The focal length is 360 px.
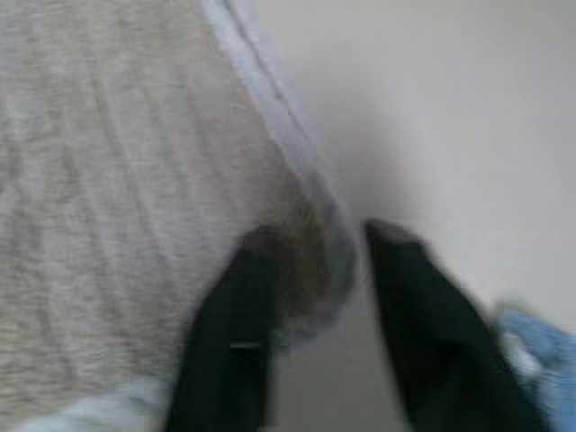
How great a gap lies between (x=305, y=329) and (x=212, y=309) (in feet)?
0.108

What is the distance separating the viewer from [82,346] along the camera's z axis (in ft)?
0.267

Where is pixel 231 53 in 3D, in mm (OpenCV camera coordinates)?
(-16, -49, 107)

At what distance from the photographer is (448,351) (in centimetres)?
6.2

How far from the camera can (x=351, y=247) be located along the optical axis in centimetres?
9.9

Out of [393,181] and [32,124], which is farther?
[393,181]

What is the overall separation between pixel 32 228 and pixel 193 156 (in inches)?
1.70

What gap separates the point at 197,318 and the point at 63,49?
0.305ft

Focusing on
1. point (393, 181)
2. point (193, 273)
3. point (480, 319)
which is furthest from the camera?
point (393, 181)

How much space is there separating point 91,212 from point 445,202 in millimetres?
136

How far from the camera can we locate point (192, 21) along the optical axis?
0.111 metres

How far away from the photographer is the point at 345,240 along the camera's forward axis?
0.099m

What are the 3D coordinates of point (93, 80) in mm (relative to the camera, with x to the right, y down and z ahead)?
(-58, -41, 107)

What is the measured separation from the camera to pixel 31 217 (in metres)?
0.088

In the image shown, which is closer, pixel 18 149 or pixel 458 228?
pixel 18 149

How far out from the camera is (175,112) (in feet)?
0.346

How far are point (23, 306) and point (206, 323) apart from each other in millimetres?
48

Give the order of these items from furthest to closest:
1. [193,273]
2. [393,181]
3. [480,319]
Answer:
[393,181], [193,273], [480,319]

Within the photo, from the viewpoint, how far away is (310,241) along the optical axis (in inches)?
3.79

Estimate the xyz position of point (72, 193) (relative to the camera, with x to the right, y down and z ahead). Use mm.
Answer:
(-54, -6, 90)

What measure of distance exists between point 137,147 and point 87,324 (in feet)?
0.157

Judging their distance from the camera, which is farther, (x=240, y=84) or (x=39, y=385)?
(x=240, y=84)

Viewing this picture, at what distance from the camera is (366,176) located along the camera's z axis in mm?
138
